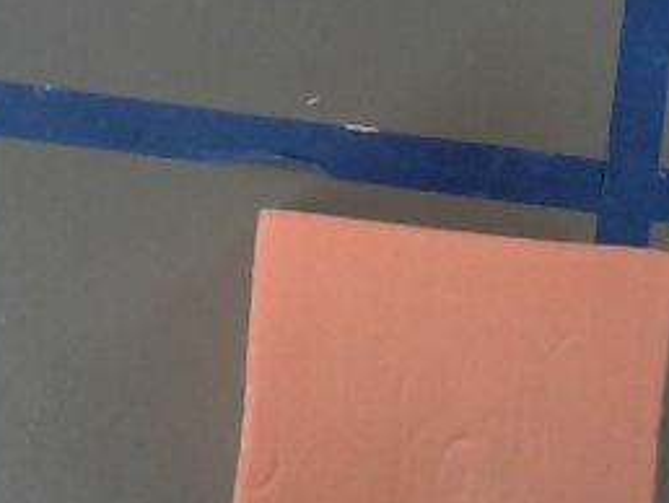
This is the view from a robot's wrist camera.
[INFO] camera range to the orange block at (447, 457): 6.3 inches
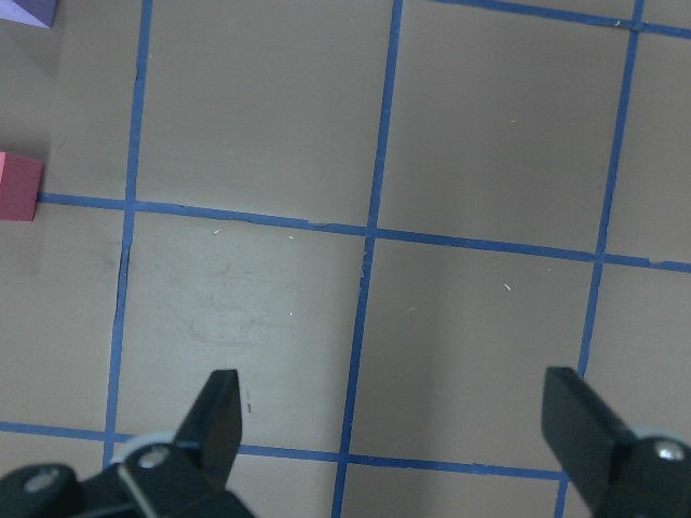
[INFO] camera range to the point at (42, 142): 19.2 inches
